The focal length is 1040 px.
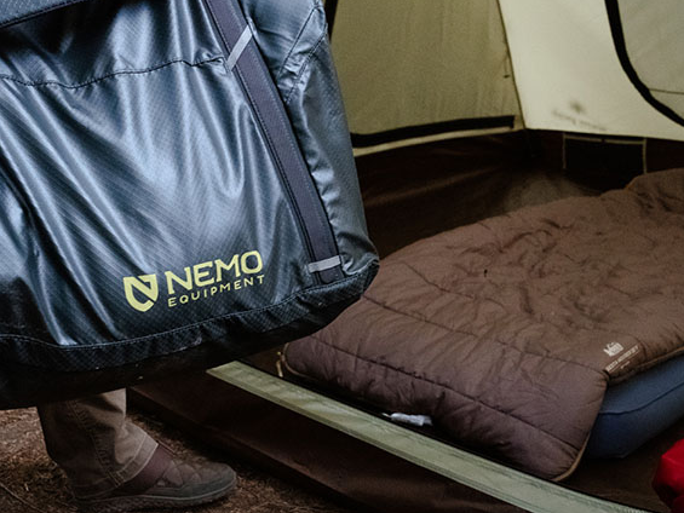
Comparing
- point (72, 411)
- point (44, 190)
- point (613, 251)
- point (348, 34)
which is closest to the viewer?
point (44, 190)

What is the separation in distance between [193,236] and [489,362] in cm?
116

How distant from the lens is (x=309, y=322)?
1214 millimetres

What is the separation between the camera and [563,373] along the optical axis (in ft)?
6.88

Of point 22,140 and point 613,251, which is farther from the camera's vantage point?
point 613,251

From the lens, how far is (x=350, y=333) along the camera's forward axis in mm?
2299

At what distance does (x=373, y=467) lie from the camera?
201 centimetres

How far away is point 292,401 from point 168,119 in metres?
1.06

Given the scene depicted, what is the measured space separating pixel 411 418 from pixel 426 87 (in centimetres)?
208

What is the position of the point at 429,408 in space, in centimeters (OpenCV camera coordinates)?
(17, 30, 210)

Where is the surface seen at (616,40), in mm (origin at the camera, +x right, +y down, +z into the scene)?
(965, -762, 3707)

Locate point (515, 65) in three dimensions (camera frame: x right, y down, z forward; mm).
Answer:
(672, -744, 4083)

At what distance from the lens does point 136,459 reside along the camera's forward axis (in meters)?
2.01

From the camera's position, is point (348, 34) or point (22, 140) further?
point (348, 34)

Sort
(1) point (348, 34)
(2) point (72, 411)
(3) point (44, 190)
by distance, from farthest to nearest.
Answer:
(1) point (348, 34)
(2) point (72, 411)
(3) point (44, 190)

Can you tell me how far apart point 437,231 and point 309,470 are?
4.46ft

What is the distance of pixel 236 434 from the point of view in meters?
2.22

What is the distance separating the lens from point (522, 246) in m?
2.95

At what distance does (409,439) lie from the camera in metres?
1.98

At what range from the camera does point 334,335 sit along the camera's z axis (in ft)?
7.56

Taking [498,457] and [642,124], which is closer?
[498,457]

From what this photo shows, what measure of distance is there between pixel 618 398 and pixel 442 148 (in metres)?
1.96

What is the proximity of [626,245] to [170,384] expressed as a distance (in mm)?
1397
